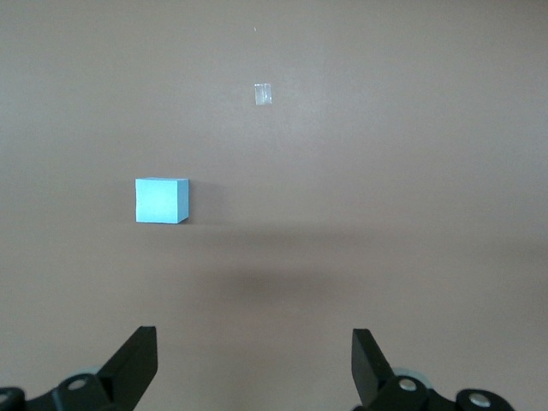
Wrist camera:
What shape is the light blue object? The light blue object is shaped like a cube.
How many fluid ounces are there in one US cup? There are 8 fluid ounces in one US cup.
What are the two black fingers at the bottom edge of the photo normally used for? Gripping and picking up objects
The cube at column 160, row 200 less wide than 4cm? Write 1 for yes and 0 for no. 0
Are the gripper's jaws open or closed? Open
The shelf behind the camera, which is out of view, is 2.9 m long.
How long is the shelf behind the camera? The shelf behind the camera is 2.9 m long.
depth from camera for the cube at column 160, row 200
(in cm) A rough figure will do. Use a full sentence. The distance between the lens and the cube at column 160, row 200 is 47cm.
